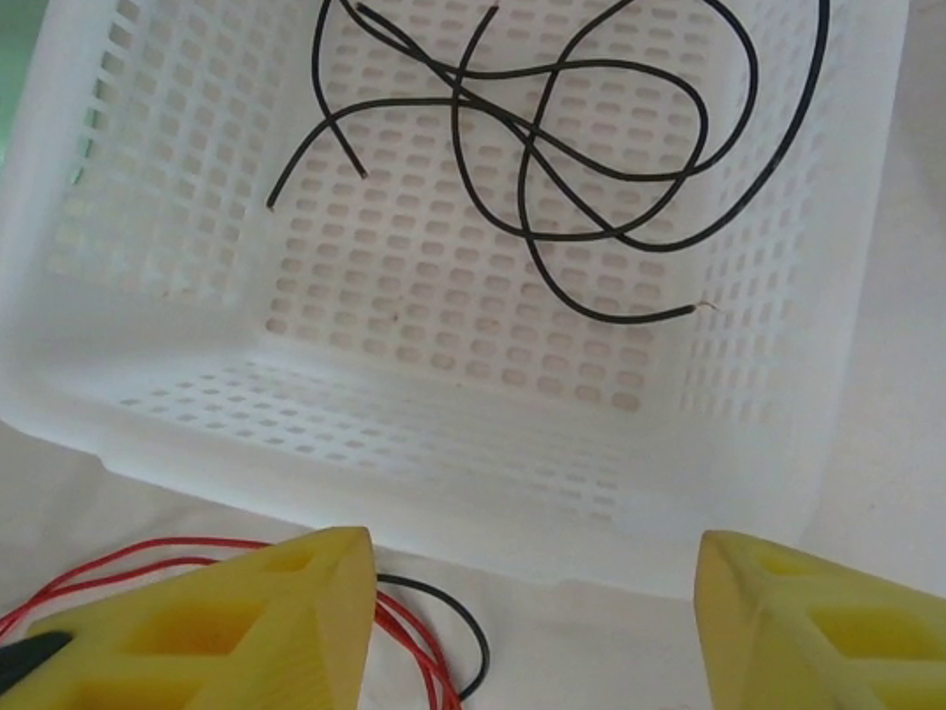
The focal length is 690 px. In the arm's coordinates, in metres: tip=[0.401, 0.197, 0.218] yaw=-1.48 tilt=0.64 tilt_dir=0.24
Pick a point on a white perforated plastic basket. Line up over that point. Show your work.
White perforated plastic basket: pixel (347, 355)
Spot straight below the gripper: (576, 489)
Error right in the image ~ -0.103 m
Error up in the image ~ 0.050 m
Image right, in the arm's axes = (cos(yaw), sin(yaw)) = (cos(-1.48), sin(-1.48)) = (0.091, -0.996)
Image up, in the arm's axes = (-sin(yaw), cos(yaw)) = (0.996, 0.091)
Move = error right * image right + error up * image up = -0.103 * (0.091, -0.996) + 0.050 * (0.996, 0.091) = (0.040, 0.107) m
Target = tip + move = (0.401, 0.197) + (0.040, 0.107) = (0.441, 0.304) m
Length of the move = sqrt(0.040**2 + 0.107**2) = 0.114 m
Lined up to begin with (within 0.02 m)? 0.114 >= 0.02, so no
